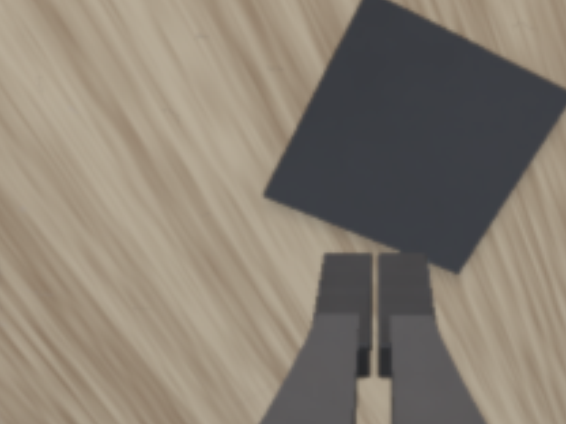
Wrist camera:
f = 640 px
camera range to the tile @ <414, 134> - 21.7cm.
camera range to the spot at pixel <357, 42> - 20.2cm.
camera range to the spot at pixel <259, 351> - 26.9cm.
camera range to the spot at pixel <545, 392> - 27.7cm.
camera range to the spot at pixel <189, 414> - 28.6cm.
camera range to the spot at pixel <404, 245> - 24.0cm.
